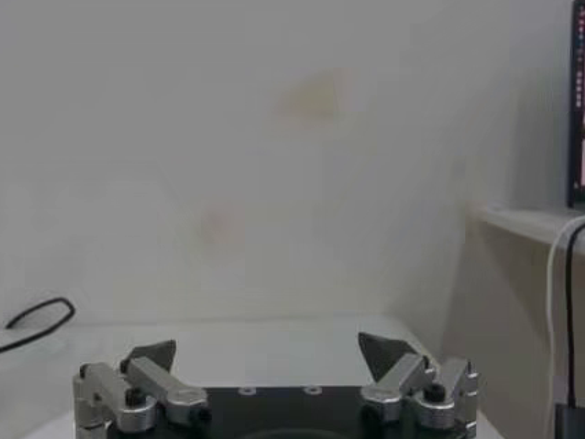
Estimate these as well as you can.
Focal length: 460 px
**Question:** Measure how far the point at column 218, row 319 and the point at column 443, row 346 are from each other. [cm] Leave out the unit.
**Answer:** 35.3

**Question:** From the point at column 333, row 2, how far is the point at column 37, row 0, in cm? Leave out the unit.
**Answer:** 39.5

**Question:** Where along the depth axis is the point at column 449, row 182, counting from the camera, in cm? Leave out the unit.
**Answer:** 68.4

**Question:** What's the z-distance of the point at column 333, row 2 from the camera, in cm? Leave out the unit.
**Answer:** 62.6

